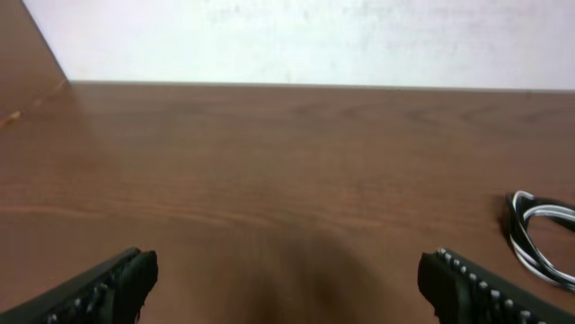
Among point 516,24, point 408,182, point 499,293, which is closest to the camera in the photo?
point 499,293

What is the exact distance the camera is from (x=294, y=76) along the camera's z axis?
23.10 inches

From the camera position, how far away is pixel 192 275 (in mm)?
299

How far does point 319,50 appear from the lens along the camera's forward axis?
549mm

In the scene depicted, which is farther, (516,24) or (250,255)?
(516,24)

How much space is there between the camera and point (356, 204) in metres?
0.364

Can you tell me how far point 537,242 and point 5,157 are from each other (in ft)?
2.406

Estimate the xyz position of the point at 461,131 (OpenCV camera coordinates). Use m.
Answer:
(0.279, -0.049, 0.471)

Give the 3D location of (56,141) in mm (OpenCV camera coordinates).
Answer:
(-384, -34, 475)

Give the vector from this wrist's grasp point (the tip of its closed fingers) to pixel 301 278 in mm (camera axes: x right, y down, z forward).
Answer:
(13, 84, 200)

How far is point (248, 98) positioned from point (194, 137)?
142mm

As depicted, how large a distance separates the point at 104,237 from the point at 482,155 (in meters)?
0.516

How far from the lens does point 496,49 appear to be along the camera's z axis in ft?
1.708

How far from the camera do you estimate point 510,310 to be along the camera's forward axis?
0.198 ft

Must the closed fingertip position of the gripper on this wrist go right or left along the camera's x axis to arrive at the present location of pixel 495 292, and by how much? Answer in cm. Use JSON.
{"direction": "right", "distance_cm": 4.8}

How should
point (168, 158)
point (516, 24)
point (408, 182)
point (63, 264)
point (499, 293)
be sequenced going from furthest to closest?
point (516, 24), point (168, 158), point (408, 182), point (63, 264), point (499, 293)

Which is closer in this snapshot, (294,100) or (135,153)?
(135,153)

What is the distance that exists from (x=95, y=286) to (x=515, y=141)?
0.553m

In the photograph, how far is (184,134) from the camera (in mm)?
481

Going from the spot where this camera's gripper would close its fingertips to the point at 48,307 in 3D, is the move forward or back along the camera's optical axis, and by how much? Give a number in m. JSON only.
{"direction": "back", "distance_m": 0.036}

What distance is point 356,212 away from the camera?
355mm

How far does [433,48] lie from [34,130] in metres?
0.721

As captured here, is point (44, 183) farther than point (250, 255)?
Yes

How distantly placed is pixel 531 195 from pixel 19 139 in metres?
0.761

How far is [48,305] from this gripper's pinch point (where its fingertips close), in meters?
0.061

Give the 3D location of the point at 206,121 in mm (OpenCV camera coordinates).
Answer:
(-145, -70, 507)

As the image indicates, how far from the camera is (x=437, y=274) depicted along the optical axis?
3.28 inches
